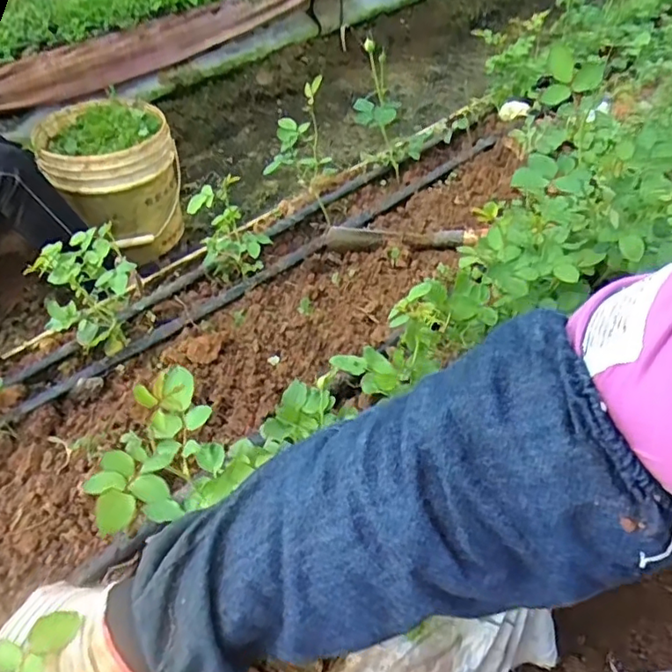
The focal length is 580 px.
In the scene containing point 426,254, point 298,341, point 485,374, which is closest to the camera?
point 485,374

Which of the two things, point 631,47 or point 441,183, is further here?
point 631,47

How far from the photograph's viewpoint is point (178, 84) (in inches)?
75.22

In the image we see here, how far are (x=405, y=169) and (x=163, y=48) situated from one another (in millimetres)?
1267

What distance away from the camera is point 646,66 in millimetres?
1008

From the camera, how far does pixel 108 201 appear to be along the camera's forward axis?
1319 mm

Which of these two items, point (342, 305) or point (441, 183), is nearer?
point (342, 305)

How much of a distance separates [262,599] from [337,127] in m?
1.919

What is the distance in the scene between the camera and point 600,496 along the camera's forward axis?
8.70 inches

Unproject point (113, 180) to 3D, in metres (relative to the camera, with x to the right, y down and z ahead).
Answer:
(-0.478, -0.334, 1.251)

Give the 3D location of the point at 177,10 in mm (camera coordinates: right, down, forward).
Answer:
(-509, -1045, 1867)

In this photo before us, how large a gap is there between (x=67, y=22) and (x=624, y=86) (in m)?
1.554

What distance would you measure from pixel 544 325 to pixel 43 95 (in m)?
1.844

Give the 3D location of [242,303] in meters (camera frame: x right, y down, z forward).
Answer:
(-0.114, -0.040, 0.706)

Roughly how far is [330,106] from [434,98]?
38.3 centimetres

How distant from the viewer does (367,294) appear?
26.95 inches

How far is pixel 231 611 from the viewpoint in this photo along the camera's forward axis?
30.2 cm

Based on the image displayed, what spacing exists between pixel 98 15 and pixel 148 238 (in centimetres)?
84.1

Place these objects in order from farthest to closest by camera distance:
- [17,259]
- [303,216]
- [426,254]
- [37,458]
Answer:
1. [17,259]
2. [303,216]
3. [426,254]
4. [37,458]

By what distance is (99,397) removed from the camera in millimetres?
604

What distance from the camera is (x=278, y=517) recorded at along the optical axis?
0.291 metres

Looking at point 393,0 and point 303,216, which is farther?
point 393,0

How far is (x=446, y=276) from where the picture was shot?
66.8cm
